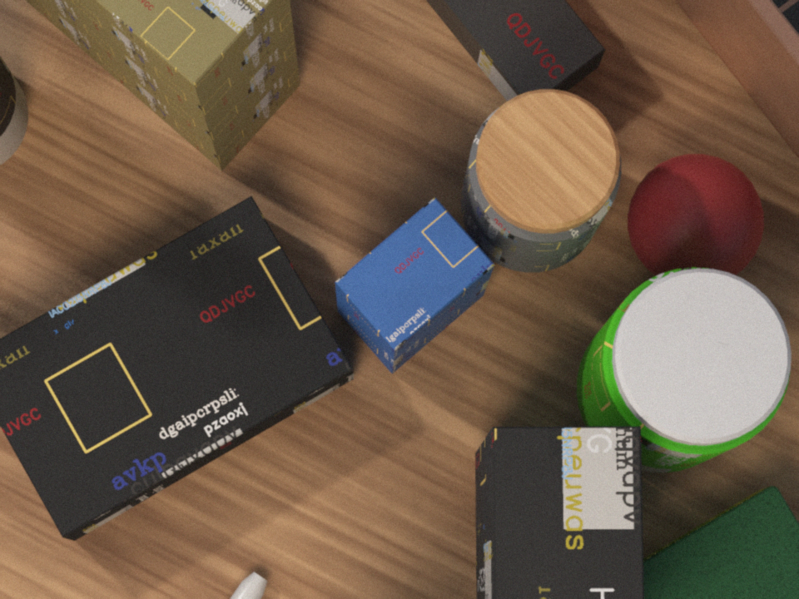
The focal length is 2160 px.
The distance of the jar at (540, 180) from the box at (163, 369) is about 8 in.
The distance between the lens and the jar at (540, 180) is 39 in.
By my estimate, the ball at (695, 216) is 41 in from the camera.
The z-distance from the camera to the box at (163, 369) is 41 in.
By my estimate, point (179, 255) is 41 in from the camera.
The camera sees point (475, 5) at a depth of 42 in.
From where the picture was taken, point (218, 172) is about 43 in away.
